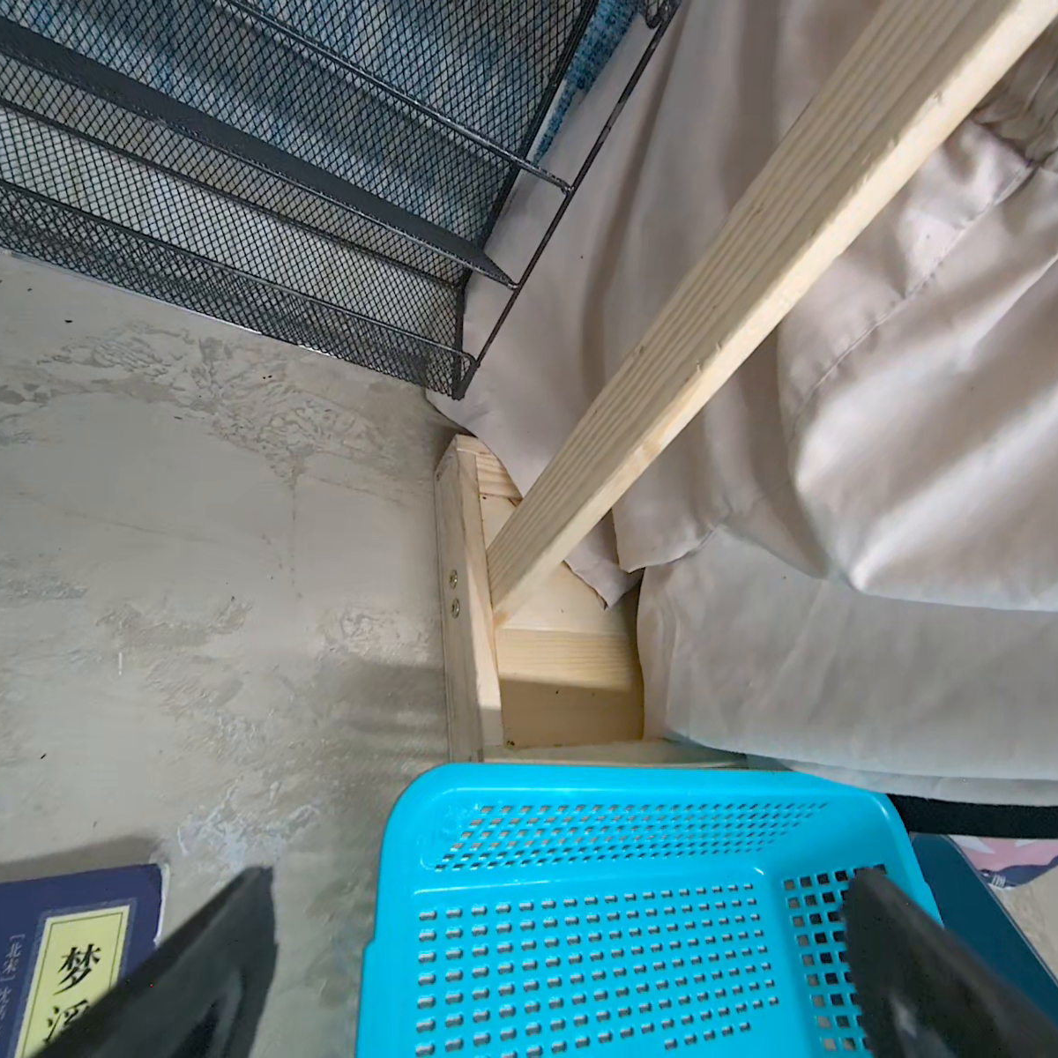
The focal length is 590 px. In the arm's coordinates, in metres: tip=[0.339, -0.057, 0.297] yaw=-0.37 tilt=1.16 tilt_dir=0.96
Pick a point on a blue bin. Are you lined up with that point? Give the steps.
Blue bin: at (607, 909)
Spot straight below the gripper: (300, 936)
Gap right in the image ≈ 0.175 m
Gap up in the image ≈ 0.016 m
Image right, in the arm's axes = (cos(yaw), sin(yaw)) = (cos(-0.37), sin(-0.37)) = (0.932, -0.362)
Image up, in the arm's axes = (-sin(yaw), cos(yaw)) = (0.362, 0.932)
Move = gap right · image right + gap up · image up = 0.175 · (0.932, -0.362) + 0.016 · (0.362, 0.932) = (0.169, -0.048) m
Target = tip + move = (0.339, -0.057) + (0.169, -0.048) = (0.508, -0.105) m
Length of the move = √(0.169² + (-0.048)²) = 0.176 m
Lined up (within 0.02 m)? 0.176 ≥ 0.02, so no
